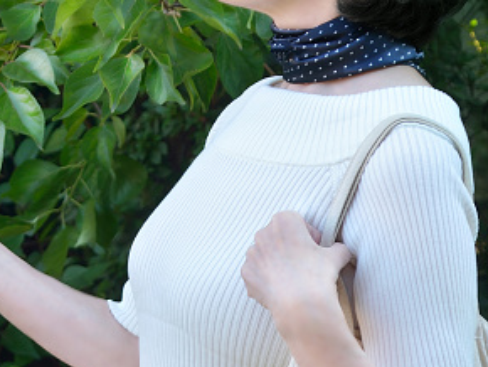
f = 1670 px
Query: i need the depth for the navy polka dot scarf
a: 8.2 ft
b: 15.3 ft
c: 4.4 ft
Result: c
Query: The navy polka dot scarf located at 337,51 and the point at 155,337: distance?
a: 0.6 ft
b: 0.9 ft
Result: b
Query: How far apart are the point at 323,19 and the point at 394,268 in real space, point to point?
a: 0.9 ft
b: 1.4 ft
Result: a
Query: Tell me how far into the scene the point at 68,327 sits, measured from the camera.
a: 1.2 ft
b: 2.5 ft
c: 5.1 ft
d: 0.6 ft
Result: c
